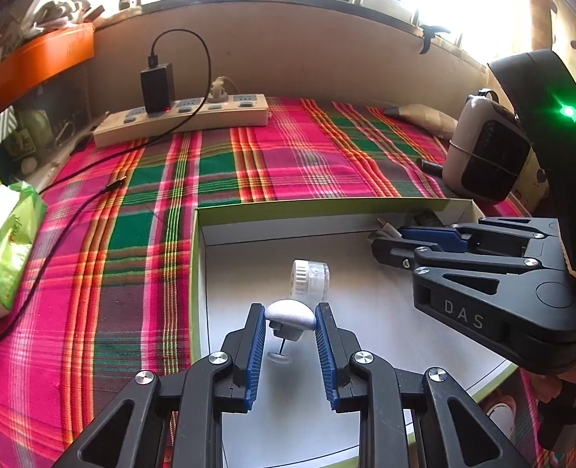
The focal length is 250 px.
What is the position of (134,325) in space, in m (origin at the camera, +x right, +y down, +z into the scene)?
(-0.094, 0.054, 0.121)

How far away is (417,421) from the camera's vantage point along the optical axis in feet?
0.175

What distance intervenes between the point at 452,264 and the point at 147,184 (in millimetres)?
247

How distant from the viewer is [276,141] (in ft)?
0.913

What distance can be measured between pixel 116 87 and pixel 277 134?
14.23 inches

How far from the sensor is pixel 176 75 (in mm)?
358

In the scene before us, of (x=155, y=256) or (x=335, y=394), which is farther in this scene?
(x=155, y=256)

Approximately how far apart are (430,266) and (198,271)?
0.121 meters

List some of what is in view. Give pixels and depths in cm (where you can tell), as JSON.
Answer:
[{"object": "small white domed hook", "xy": [290, 315], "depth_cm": 11.1}, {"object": "power strip", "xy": [179, 116], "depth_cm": 26.9}, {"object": "green tissue pack", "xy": [4, 248]}]

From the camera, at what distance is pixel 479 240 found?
12.7 cm

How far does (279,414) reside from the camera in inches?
3.90

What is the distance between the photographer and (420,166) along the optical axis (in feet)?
0.947

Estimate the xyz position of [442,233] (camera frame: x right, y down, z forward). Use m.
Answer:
(0.102, -0.002, 0.139)

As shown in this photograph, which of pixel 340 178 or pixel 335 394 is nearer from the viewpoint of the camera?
pixel 335 394

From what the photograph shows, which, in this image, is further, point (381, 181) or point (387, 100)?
point (387, 100)

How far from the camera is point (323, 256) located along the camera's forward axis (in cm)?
16.9

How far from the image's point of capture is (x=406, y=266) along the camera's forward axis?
12.8 centimetres

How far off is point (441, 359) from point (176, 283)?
18.1 cm
